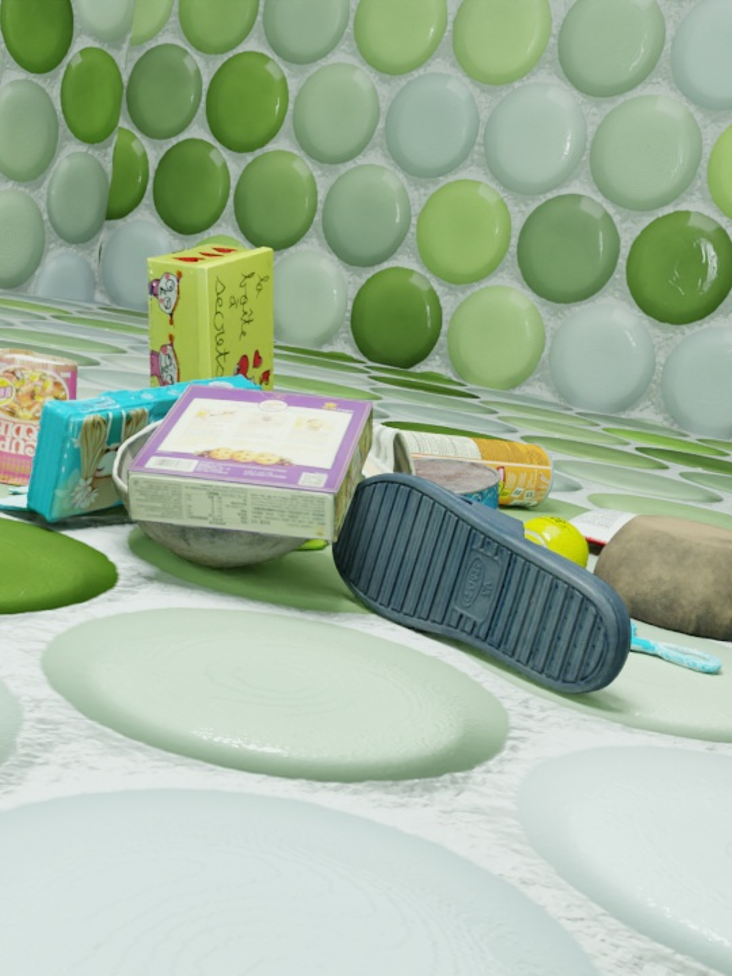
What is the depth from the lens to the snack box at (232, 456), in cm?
87.8
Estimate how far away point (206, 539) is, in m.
0.901
